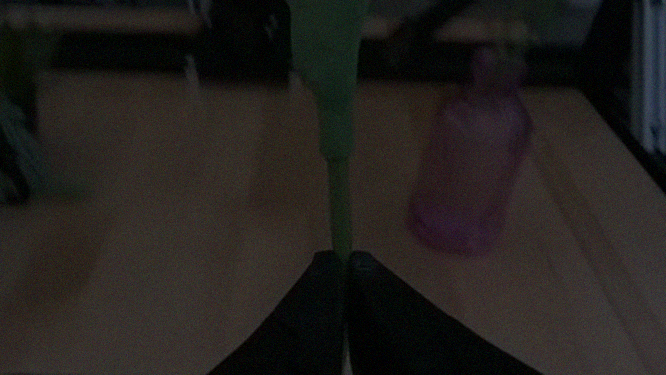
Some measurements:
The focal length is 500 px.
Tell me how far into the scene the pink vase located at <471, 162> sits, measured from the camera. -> ~32 centimeters
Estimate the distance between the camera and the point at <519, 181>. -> ~43 centimeters
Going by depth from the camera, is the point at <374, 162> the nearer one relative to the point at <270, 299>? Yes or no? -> no
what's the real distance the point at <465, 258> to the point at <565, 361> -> ~9 centimeters
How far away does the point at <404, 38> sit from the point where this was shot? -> ~51 centimeters
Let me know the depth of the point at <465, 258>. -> ~35 centimeters
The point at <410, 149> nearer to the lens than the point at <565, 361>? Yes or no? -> no
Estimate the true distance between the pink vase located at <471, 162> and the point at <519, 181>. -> ~13 centimeters
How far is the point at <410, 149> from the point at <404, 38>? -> ~13 centimeters
